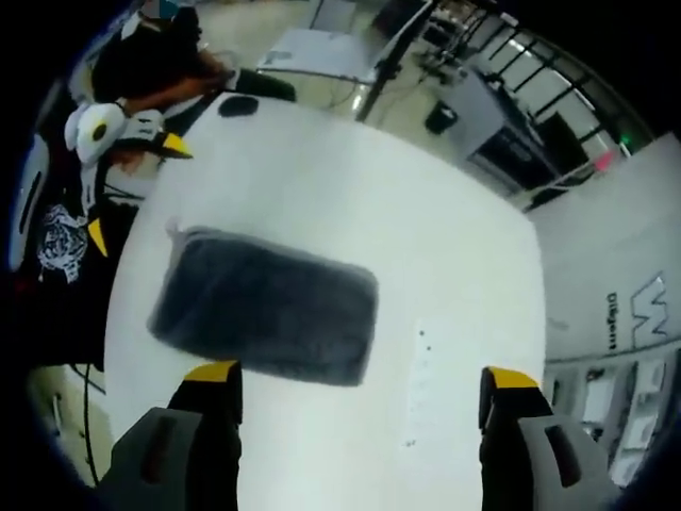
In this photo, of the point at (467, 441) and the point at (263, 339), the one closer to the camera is the point at (263, 339).
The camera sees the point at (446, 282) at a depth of 0.45 m.
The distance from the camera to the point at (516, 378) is 0.07 m.
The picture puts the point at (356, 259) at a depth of 0.39 m.
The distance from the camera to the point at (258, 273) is 0.30 m.
